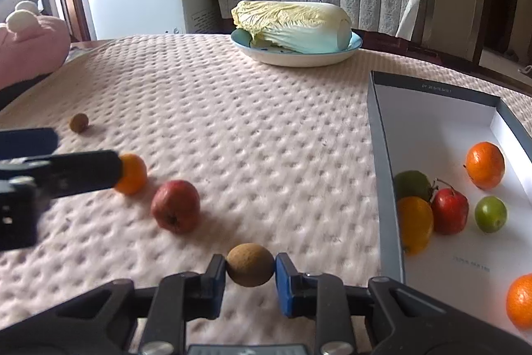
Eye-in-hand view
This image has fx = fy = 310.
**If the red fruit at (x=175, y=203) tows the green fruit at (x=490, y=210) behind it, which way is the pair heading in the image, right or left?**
left

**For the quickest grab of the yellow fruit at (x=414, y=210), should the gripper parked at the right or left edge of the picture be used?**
right

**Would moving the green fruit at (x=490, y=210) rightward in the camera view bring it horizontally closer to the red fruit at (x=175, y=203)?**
no

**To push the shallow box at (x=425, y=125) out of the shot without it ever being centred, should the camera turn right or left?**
left

